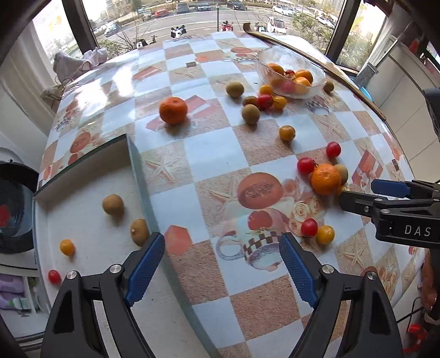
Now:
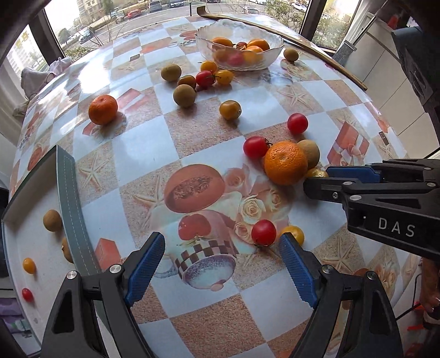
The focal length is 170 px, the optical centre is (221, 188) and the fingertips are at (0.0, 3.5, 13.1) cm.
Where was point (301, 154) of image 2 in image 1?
[338, 174]
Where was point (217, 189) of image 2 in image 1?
[277, 193]
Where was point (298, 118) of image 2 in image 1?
[334, 146]
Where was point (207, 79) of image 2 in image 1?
[267, 103]
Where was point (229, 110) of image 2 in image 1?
[288, 134]
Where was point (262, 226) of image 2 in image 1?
[308, 223]
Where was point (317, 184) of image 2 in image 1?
[351, 198]
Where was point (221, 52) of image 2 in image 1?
[277, 79]
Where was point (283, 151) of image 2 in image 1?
[327, 171]
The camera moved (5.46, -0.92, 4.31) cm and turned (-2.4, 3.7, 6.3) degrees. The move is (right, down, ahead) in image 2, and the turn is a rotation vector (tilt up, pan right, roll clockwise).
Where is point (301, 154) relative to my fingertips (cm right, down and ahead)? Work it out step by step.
In image 1: (338, 174)
Lens distortion: too large to triangulate
Estimated depth ≈ 12.3 cm
Right of the camera ≈ 6.4 cm
Down from the camera ≈ -2.7 cm
From the fingertips = (right, down, depth) − fingertips = (6.4, -2.7, 12.3) − (0.0, 3.5, 13.1) = (6.4, -6.2, -0.8) cm
Between the fingers? no
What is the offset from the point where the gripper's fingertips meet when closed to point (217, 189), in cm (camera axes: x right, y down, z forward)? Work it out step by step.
In image 1: (277, 193)
Lens distortion: small
Without the rotation = (277, 193) rotated by (2.4, -3.7, -6.3) degrees = (265, 180)
Disparity in x = 265 − 217 = 48 px
Pixels from centre = 265 − 221 = 44 px
Depth = (focal length × move right − pixels from centre × move ahead) / disparity = (170 × 5.46 − 44 × 4.31) / 48 = (928.2 − 189.64) / 48 = 738.56 / 48 = 15.4 cm
Right of the camera = (x − centre x) × depth / focal length = (217 − 221) × 15.4 / 170 = -0.4 cm
Down from the camera = (y − centre y) × depth / focal length = (189 − 188) × 15.4 / 170 = 0.1 cm
From the fingertips = (right, down, depth) − fingertips = (-0.4, 0.1, 15.4) − (0.0, 3.5, 13.1) = (-0.4, -3.4, 2.3) cm
Between the fingers? no
